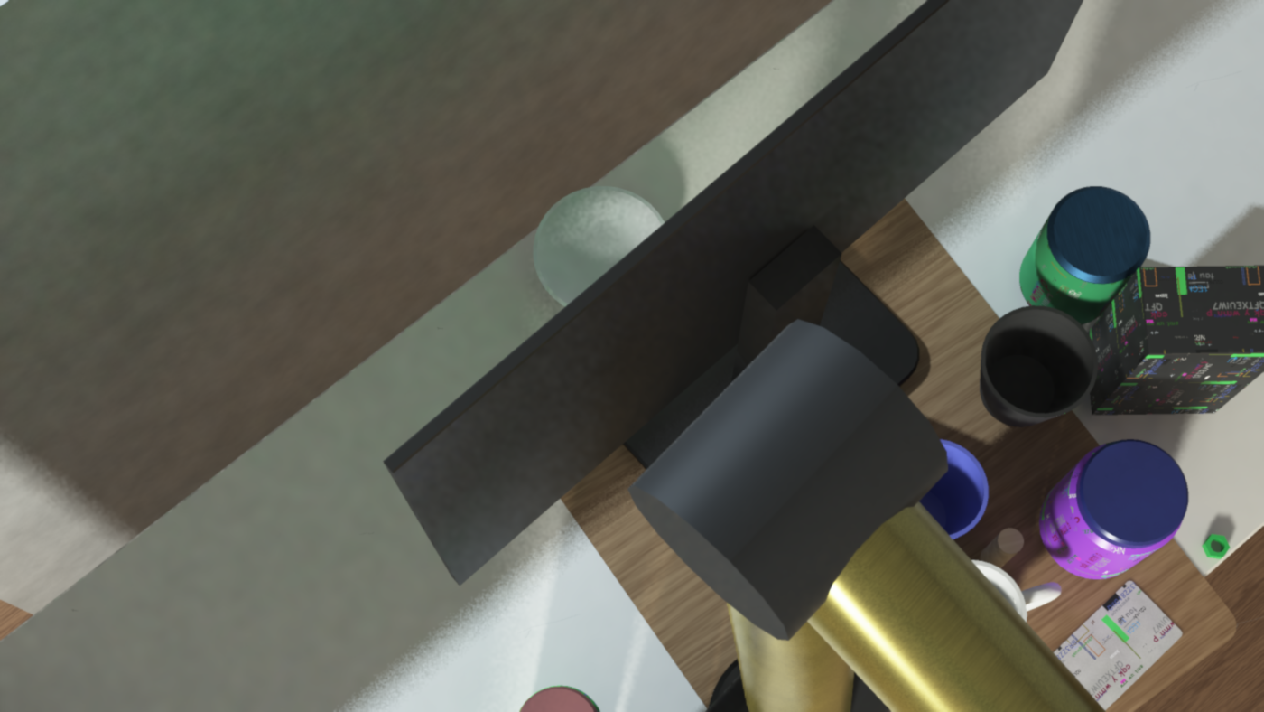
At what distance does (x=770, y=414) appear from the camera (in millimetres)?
709

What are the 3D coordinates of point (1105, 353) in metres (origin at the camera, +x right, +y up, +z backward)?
(0.345, 0.002, -1.350)

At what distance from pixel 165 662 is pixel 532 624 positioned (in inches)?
10.53

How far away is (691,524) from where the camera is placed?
0.694 m

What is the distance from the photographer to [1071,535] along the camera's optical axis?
1.289 metres

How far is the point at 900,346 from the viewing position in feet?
4.588

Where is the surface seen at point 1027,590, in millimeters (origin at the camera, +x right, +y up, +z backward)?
(272, -161, -1273)

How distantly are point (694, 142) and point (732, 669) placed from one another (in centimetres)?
41.7

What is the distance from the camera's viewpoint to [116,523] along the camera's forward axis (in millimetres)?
1881

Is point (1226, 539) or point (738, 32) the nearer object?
point (1226, 539)

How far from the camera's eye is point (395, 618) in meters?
1.354

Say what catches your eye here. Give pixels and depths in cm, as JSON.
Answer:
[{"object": "box", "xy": [1179, 341], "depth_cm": 124.0}, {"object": "nut", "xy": [1221, 541], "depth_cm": 136.1}]

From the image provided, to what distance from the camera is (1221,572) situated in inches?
78.79

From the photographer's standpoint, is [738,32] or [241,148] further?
[738,32]

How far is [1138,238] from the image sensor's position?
131.7 cm

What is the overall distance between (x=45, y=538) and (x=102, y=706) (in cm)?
48.6

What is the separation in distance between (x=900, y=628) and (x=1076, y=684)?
0.307 ft

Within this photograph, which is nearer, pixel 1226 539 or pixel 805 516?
pixel 805 516
